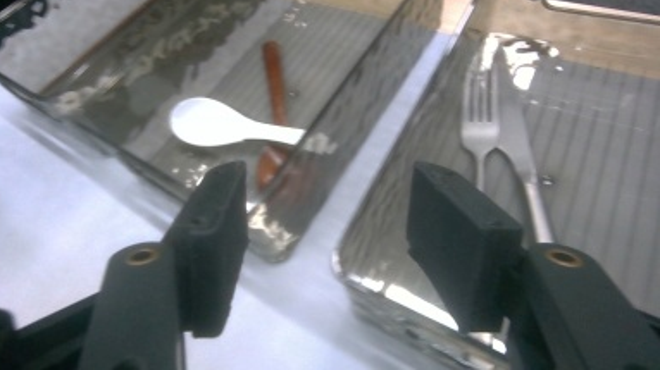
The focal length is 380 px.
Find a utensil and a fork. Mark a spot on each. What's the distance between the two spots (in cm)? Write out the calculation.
Utensil: pixel (514, 143), depth: about 25.2 cm
Fork: pixel (481, 123), depth: about 26.6 cm
Difference in the image plane: about 2.2 cm
Depth difference = 26.6 - 25.2 = 1.4 cm
Distance = sqrt(difference in the image plane^2 + depth difference^2) = sqrt(2.2^2 + 1.4^2) = 2.6 cm
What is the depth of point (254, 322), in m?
0.225
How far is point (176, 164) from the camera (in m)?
0.301
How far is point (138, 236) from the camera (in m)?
0.274
